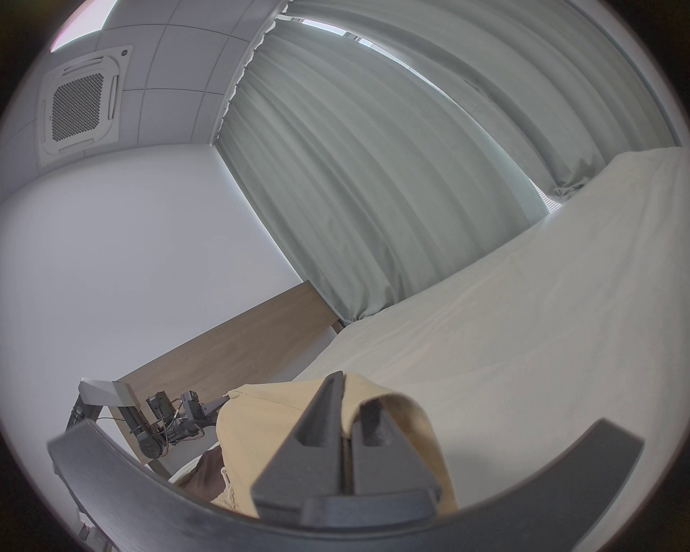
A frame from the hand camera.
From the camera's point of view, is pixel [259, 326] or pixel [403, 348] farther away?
pixel [259, 326]
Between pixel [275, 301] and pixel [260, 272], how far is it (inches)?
10.8 inches
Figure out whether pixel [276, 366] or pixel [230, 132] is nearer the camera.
pixel [276, 366]
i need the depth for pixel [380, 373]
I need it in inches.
18.8 inches
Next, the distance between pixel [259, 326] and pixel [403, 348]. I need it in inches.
34.6 inches
